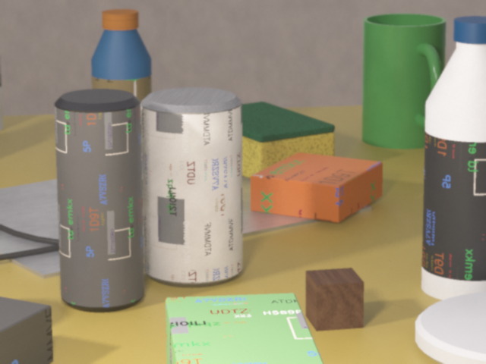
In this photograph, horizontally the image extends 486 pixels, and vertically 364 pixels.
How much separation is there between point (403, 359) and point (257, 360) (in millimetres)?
234

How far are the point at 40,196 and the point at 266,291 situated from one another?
0.940 feet

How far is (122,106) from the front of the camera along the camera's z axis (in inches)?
39.99

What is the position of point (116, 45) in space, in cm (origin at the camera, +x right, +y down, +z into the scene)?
(-10.3, -11.2, 136.2)

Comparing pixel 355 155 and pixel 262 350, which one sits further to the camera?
pixel 355 155

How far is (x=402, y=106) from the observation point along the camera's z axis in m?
1.45

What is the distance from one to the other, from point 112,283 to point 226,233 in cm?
9.1

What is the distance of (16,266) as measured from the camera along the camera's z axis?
44.85 inches

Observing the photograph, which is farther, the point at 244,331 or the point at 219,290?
the point at 219,290

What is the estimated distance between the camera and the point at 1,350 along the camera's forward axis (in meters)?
0.91

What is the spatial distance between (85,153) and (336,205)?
26.9cm

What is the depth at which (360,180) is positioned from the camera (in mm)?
1256

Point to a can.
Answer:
(192,186)

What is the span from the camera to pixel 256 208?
125.8 centimetres

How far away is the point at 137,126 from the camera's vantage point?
1.03 meters

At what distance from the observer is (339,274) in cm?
102.2

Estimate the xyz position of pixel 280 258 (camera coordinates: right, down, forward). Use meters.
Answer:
(0.026, 0.053, 1.155)

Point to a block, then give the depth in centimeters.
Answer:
[334, 299], 100.7 centimeters

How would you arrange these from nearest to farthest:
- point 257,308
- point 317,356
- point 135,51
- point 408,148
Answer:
point 317,356, point 257,308, point 135,51, point 408,148
